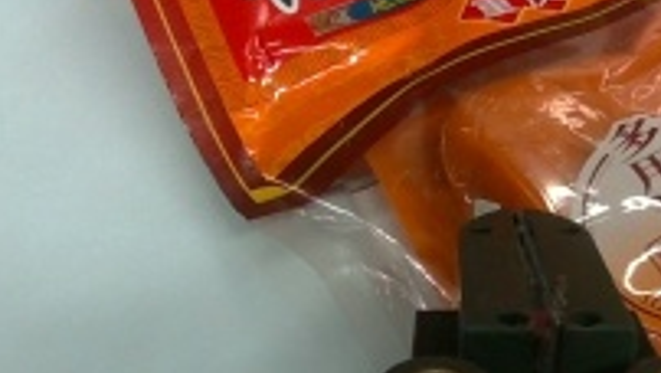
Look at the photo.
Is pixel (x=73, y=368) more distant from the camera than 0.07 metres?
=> yes
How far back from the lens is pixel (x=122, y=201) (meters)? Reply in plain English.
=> Around 0.132 metres.
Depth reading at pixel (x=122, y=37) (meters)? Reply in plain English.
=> 0.151 metres, roughly.
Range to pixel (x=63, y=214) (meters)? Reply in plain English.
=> About 0.132 metres from the camera.
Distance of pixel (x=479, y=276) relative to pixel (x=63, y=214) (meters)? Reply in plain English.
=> Around 0.080 metres, point to point.
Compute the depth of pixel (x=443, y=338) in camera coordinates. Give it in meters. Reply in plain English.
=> The camera is 0.084 metres from pixel (x=443, y=338).
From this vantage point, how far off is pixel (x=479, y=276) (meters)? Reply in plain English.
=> Roughly 0.084 metres.
